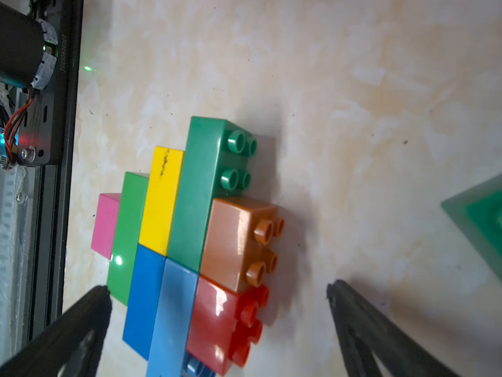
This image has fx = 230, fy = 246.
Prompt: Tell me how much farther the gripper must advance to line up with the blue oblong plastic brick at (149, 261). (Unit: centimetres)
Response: 1.7

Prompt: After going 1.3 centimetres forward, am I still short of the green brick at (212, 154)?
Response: yes

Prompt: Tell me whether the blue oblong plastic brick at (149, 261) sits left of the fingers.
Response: yes

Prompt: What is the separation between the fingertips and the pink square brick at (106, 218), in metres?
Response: 0.076

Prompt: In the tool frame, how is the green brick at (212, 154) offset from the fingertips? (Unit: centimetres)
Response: 0.4 to the left, 4.9 up, 2.7 forward

